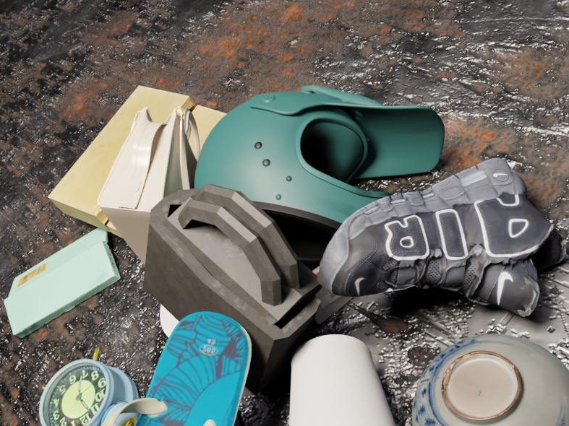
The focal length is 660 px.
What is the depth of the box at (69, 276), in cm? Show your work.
Opposite edges: (7, 315), (111, 252)
Actual span across the line of sight ≈ 18.8 cm
Span in pixels = √((111 - 7)² + (315 - 252)²) = 122 px
Distance = focal length × actual span / span in pixels = 660 × 18.8 / 122 = 101.7 cm
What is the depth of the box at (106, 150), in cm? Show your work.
Opposite edges: (185, 95), (80, 220)
Actual span across the line of sight ≈ 25.3 cm
Span in pixels = √((185 - 80)² + (220 - 95)²) = 163 px
Distance = focal length × actual span / span in pixels = 660 × 25.3 / 163 = 102.4 cm
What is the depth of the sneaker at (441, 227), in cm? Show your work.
Opposite edges: (336, 230), (567, 257)
Actual span across the line of sight ≈ 22.1 cm
Span in pixels = √((567 - 336)² + (257 - 230)²) = 233 px
Distance = focal length × actual span / span in pixels = 660 × 22.1 / 233 = 62.6 cm
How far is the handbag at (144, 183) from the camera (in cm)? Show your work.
Opposite edges: (186, 107), (125, 241)
Actual span across the line of sight ≈ 18.8 cm
Span in pixels = √((186 - 125)² + (241 - 107)²) = 147 px
Distance = focal length × actual span / span in pixels = 660 × 18.8 / 147 = 84.4 cm
